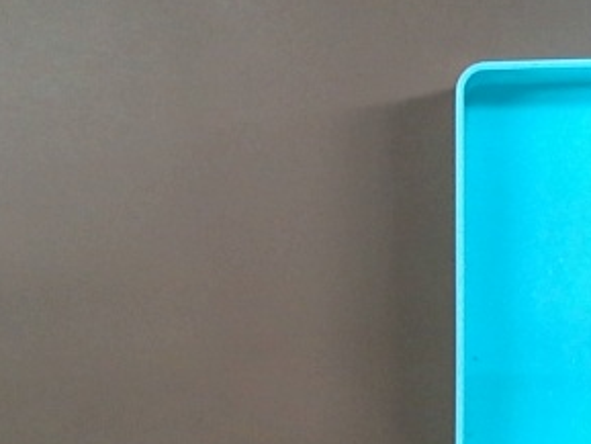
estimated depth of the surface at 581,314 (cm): 52
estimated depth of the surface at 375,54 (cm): 52
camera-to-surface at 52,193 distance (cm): 56
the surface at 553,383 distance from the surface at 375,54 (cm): 25
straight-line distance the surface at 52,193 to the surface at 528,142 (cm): 33
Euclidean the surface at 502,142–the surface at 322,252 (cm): 14
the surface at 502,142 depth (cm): 51
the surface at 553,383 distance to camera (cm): 53
